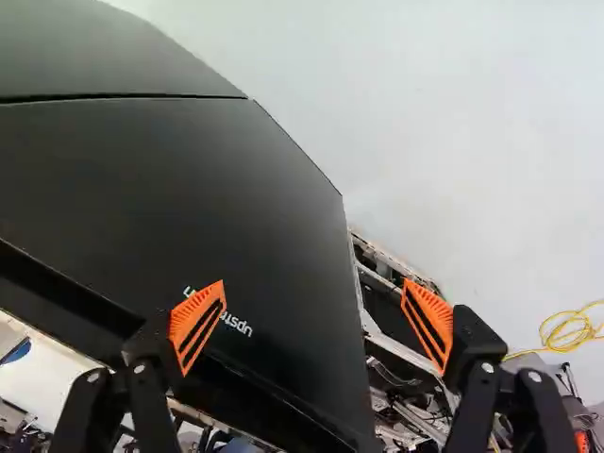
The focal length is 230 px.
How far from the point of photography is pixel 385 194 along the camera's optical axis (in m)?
0.89

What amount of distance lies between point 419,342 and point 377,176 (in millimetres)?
569

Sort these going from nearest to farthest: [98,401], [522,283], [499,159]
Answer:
[98,401]
[499,159]
[522,283]

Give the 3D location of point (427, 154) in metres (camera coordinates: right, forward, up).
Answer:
(0.419, 0.804, 0.291)

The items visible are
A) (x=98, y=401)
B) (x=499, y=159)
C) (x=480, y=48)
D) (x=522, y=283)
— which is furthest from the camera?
(x=522, y=283)

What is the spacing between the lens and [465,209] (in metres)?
0.89

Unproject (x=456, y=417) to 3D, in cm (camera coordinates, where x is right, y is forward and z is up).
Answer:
(5.6, 8.5, -7.0)

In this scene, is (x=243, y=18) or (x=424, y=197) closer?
(x=243, y=18)

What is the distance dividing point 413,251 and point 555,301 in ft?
2.60

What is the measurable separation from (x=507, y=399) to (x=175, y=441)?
0.14 m

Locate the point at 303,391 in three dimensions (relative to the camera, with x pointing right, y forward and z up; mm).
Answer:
(-7, 202, -140)

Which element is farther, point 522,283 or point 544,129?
point 522,283

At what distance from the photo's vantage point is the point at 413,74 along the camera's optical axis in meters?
0.69

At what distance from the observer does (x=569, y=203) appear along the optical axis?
2.797ft

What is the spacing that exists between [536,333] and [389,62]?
4.992 ft

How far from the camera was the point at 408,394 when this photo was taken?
0.61m

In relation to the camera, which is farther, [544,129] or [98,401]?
[544,129]

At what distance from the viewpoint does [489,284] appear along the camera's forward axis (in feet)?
3.45

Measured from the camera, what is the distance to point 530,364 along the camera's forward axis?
1196 mm

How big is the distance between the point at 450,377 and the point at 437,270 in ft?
3.46

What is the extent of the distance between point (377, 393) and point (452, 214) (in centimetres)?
71.2

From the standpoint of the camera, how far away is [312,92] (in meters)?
0.74

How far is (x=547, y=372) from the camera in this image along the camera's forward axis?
119.7 cm
